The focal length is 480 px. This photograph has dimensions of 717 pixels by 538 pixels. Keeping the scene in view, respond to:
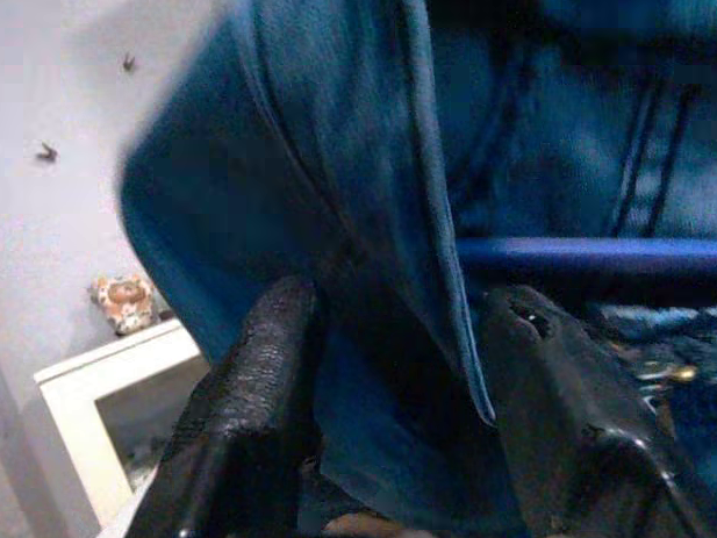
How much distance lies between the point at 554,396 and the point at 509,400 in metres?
0.014

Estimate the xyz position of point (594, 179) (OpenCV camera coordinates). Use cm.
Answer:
(5.4, -2.1, 10.8)

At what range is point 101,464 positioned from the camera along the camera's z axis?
2.804 ft

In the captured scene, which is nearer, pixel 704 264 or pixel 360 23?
pixel 360 23

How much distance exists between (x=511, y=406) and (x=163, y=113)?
0.088m

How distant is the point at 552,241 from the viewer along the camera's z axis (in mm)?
105

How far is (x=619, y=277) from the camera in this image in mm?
106

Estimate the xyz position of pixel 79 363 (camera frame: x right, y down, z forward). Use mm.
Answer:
(-512, 173, 868)

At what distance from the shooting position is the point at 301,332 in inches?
3.00

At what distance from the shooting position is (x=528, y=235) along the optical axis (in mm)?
111

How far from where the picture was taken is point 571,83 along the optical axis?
0.339 ft

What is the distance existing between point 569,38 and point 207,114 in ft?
0.253

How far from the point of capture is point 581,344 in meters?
0.072

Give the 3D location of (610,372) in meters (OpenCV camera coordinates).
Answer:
(0.036, 0.015, 0.068)

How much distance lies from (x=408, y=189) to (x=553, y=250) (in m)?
0.040

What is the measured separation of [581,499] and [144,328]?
111.2cm

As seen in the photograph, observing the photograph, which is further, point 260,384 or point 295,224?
point 295,224

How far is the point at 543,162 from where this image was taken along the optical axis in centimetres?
10.8

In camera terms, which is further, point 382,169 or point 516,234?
point 516,234

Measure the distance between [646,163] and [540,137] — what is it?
0.025 metres

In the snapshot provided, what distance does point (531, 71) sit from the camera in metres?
0.102

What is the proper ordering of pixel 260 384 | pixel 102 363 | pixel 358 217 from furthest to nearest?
pixel 102 363 → pixel 358 217 → pixel 260 384

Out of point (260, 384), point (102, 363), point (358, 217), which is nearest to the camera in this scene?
point (260, 384)
